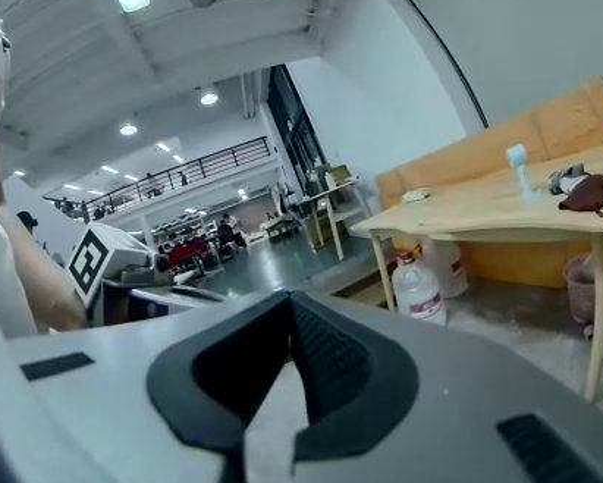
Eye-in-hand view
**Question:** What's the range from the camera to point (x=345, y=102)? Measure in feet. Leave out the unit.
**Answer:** 7.3

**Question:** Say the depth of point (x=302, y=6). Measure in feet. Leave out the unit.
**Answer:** 4.8

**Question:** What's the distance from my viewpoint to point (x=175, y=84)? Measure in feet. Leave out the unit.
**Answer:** 5.7

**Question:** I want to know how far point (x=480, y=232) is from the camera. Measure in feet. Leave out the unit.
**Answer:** 2.1

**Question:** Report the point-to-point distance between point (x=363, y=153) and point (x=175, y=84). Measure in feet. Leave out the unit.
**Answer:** 7.5

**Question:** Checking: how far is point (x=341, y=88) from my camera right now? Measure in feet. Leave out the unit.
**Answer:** 7.1

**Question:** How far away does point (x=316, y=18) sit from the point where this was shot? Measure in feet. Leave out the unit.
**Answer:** 5.4

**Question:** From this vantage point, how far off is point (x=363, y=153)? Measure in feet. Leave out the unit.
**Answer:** 8.0

